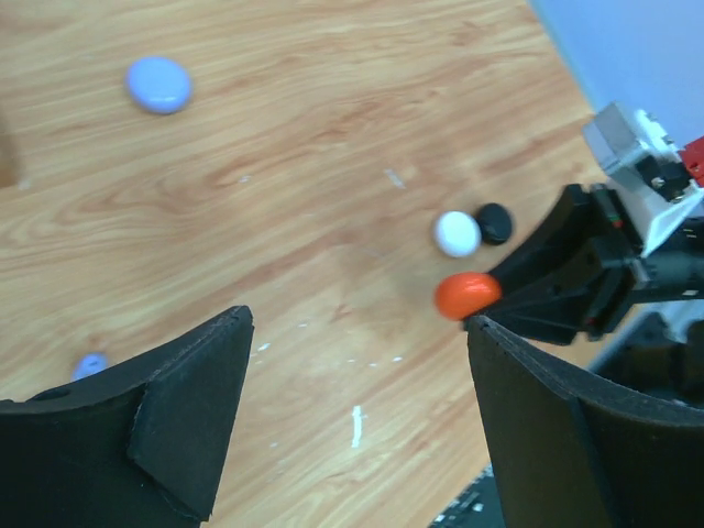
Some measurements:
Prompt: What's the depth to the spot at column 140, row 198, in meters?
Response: Approximately 0.351 m.

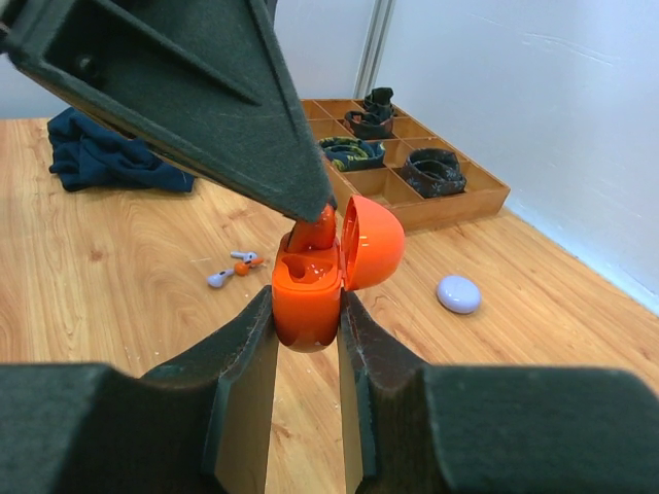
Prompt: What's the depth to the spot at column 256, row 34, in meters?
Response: Approximately 0.109 m.

